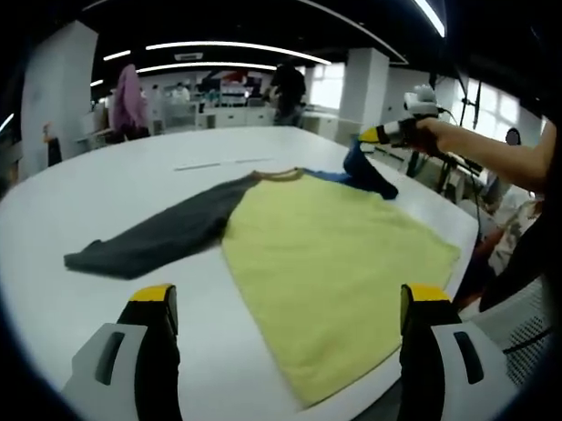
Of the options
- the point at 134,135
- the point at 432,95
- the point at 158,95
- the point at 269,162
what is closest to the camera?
the point at 432,95

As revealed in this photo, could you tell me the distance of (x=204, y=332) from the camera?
14.7 centimetres

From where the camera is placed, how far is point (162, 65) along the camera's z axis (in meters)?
3.745

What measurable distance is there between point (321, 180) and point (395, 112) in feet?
15.858

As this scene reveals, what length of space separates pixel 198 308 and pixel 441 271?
34.8 cm

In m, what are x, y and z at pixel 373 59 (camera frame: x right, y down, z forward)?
(1.992, -3.288, 2.879)

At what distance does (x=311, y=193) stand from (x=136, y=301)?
1.204 feet

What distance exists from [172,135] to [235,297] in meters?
0.955

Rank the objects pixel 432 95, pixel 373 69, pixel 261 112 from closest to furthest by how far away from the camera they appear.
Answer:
pixel 432 95
pixel 261 112
pixel 373 69

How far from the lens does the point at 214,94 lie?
15.748 ft

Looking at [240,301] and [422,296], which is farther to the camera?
[240,301]

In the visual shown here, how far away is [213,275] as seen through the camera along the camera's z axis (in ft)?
0.689

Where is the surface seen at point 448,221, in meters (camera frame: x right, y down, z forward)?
(0.430, 0.031, 0.359)

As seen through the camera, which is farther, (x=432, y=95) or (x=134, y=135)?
(x=134, y=135)

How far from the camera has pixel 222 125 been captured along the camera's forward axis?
2.193 meters

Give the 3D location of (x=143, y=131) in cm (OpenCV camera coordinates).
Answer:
(-122.9, -69.1, 129.2)

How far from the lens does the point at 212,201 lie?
33.8 cm

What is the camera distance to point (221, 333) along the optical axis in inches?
5.92

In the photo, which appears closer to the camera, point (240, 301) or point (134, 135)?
point (240, 301)

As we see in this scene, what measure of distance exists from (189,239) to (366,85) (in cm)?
450.1

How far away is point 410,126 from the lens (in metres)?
0.289

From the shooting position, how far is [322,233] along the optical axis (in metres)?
0.292

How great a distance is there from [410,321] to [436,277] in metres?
0.237
